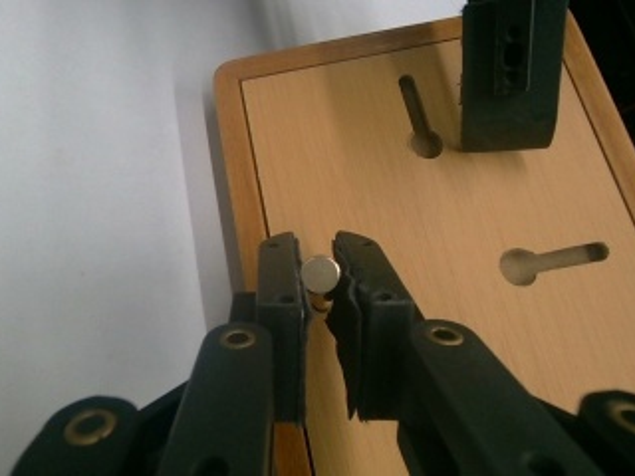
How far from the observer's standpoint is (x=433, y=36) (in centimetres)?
13.3

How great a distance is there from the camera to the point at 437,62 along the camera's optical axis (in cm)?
13.1

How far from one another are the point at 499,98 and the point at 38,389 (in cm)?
12.0

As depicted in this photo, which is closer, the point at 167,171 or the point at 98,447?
the point at 98,447

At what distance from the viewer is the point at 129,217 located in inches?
4.58

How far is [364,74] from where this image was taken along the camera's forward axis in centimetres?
13.0

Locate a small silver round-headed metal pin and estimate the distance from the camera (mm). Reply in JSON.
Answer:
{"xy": [316, 270], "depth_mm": 88}

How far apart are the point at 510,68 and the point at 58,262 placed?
0.111 m

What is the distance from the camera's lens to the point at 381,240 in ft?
0.367

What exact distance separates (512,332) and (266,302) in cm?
6.3

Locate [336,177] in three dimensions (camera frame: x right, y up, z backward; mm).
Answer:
(5, 17, -119)

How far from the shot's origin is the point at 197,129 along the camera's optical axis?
0.466 feet

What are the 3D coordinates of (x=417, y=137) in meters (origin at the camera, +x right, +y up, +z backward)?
(0.028, 0.028, -0.124)

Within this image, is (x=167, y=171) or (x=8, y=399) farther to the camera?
(x=167, y=171)

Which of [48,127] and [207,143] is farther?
[207,143]

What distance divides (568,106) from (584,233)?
0.146 ft

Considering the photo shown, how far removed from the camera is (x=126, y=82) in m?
0.128

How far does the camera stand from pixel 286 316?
7.4cm
